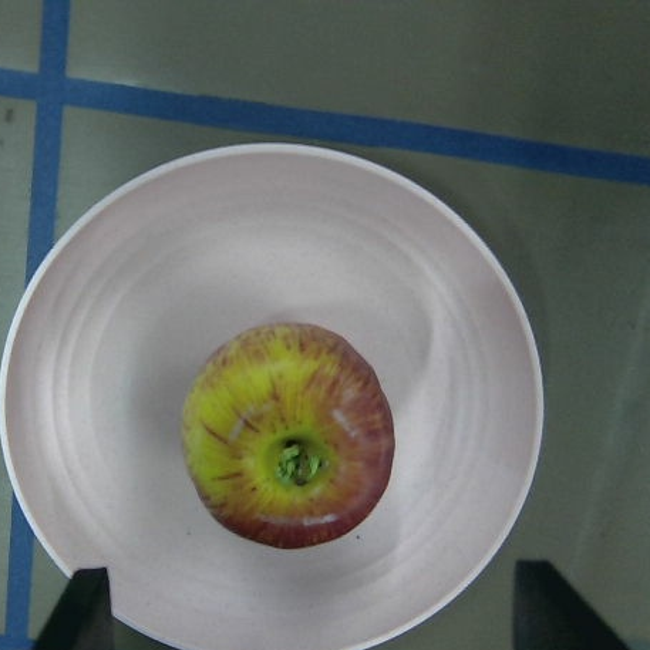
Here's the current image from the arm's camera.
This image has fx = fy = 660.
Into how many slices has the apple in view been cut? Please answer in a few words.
None; the apple is whole.
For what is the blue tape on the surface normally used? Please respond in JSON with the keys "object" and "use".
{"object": "blue tape", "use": "marking or masking areas on a surface"}
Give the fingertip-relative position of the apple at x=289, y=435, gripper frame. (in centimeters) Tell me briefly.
Looks like 0.2 cm to the left, 2.6 cm up and 4.0 cm forward.
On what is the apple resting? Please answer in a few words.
On a pale pink plate.
